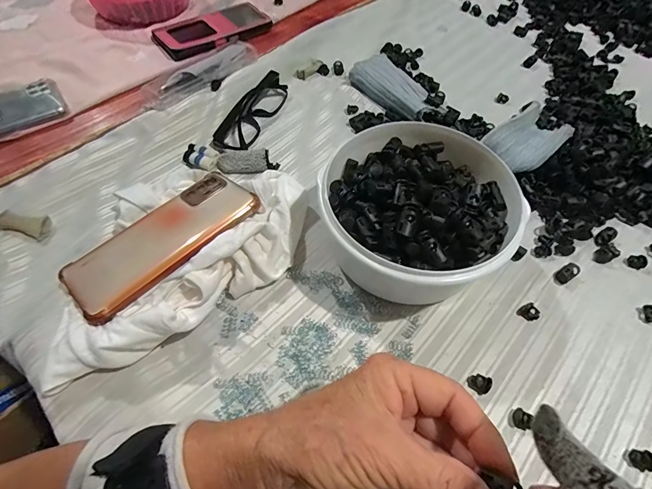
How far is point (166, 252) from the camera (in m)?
0.305
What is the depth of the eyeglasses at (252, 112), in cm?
43.1
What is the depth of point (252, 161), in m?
0.382
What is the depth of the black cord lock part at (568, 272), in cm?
33.0
